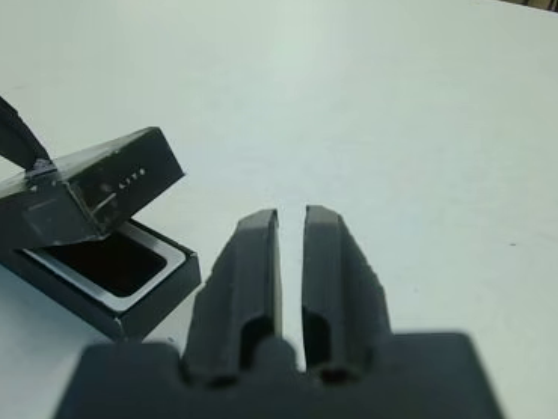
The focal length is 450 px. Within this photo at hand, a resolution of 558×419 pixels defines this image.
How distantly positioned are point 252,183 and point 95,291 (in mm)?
124

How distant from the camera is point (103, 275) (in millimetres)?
202

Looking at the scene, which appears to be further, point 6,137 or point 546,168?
point 546,168

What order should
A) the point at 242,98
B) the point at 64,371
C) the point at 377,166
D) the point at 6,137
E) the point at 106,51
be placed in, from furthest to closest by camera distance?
the point at 106,51, the point at 242,98, the point at 377,166, the point at 6,137, the point at 64,371

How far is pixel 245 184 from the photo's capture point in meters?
0.286

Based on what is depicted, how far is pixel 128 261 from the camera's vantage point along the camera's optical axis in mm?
209

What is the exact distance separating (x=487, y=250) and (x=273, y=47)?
0.960 feet

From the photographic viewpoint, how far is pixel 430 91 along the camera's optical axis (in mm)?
384

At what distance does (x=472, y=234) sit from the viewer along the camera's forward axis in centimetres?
25.7

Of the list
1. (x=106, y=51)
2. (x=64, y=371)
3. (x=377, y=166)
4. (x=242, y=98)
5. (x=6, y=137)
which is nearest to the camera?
(x=64, y=371)

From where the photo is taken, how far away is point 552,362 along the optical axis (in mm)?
194

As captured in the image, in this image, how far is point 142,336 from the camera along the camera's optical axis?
0.200 metres

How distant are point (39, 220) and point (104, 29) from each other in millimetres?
356

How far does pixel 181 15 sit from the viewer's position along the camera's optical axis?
19.68 inches

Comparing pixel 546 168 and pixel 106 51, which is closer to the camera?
pixel 546 168

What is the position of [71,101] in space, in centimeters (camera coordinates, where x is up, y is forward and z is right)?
(8.4, 36.1, -16.3)

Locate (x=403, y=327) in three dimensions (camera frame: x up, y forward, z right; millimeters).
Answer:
(-56, 207, 59)

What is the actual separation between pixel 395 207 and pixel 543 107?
192 millimetres

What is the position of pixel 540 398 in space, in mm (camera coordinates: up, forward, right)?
(-79, 181, 110)

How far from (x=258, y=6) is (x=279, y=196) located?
0.331m

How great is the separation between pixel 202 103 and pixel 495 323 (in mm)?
265

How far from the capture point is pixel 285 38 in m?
0.460
